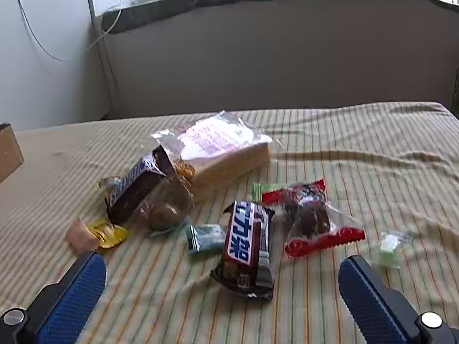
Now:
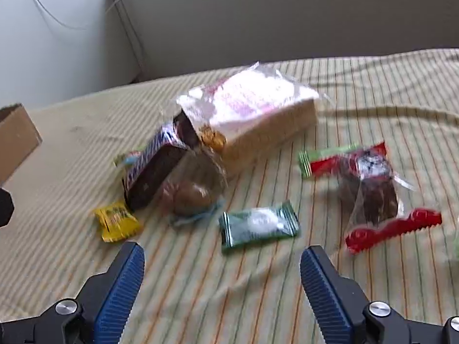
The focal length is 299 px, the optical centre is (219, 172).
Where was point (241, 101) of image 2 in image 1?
[208, 141]
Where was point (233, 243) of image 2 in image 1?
[199, 249]
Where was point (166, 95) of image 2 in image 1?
[142, 132]
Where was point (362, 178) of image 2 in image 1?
[300, 204]
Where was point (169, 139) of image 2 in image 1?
[150, 167]
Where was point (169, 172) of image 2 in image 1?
[146, 195]
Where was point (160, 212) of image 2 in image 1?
[137, 226]
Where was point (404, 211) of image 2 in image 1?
[335, 229]
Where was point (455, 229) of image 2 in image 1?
[378, 242]
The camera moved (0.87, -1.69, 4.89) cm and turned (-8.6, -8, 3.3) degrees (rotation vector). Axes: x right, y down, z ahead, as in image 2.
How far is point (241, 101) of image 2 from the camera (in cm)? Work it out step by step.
Same point in image 1: (208, 141)
Lens distortion: small
Corrected for the turn = (208, 141) rotated by (8.6, 8, -3.3) degrees = (247, 94)
Parallax in y = 94 − 101 = -7 px, too small to triangulate
Estimated depth ≈ 22.4 cm
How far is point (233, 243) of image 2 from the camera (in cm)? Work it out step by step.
Same point in image 1: (199, 249)
Lens distortion: small
Corrected for the turn = (199, 249) rotated by (8.6, 8, -3.3) degrees = (244, 202)
Parallax in y = 202 − 243 = -41 px
Pixels from centre = 202 − 172 = 30 px
Depth = (focal length × move down − pixels from centre × move ahead) ÷ parallax = (299 × (-1.69) − 30 × 4.89) ÷ (-41) = (-505.31 − 146.7) ÷ (-41) = -652.01 ÷ (-41) = 15.9 cm
